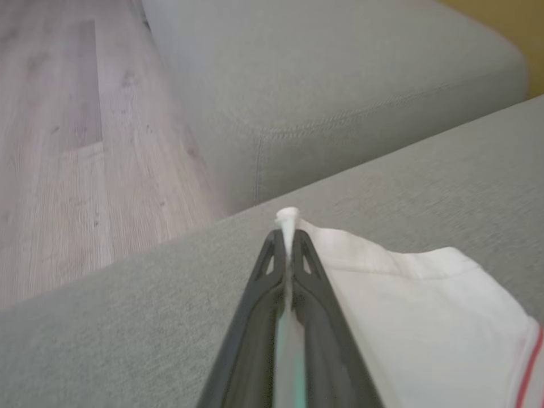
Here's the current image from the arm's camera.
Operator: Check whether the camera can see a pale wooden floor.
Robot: Yep
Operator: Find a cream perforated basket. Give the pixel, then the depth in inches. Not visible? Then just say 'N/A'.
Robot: N/A
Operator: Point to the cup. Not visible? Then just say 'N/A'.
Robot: N/A
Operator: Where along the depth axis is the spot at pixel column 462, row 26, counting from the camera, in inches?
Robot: 18.4
